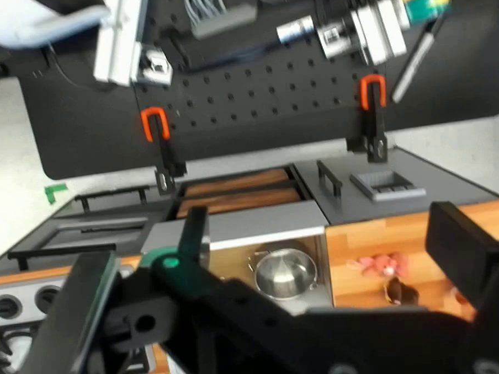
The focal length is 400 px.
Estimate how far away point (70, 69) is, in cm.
51.6
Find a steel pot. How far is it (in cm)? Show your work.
Pixel: (285, 270)
Endpoints: (255, 277), (316, 269)
Size in the image = √((316 - 255)² + (277 - 269)²) = 62 px
Actual size ≈ 12.2 cm
Distance = focal length × actual size / size in the image = 400 × 12.2 / 62 = 78.7 cm
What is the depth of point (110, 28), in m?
0.458
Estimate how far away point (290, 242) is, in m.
0.799
